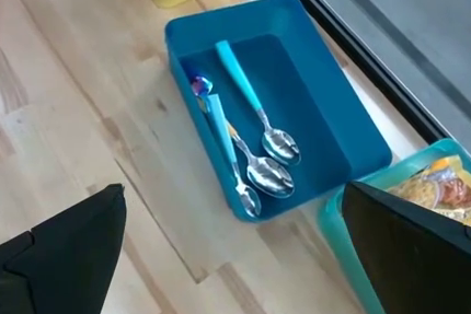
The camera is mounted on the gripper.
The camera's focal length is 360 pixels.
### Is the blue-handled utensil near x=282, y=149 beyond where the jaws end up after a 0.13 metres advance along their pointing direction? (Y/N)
Y

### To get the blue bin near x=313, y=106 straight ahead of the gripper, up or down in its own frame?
down

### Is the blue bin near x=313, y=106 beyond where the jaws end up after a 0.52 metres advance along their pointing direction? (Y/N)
N

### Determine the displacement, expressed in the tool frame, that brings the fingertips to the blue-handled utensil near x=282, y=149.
right by 7.3 centimetres, down by 10.2 centimetres and forward by 30.1 centimetres

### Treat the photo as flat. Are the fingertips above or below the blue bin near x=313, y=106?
below

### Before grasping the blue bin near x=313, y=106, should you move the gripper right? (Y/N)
Y

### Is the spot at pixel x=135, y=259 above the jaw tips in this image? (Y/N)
N

